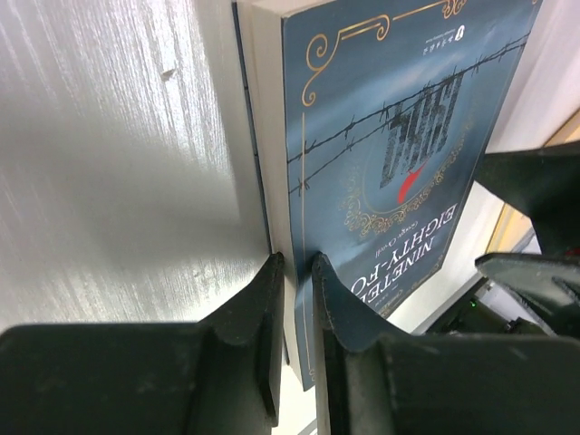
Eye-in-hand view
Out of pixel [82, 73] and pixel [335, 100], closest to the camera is pixel [82, 73].
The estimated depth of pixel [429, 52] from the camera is 12 cm.
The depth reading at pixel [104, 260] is 10 cm.
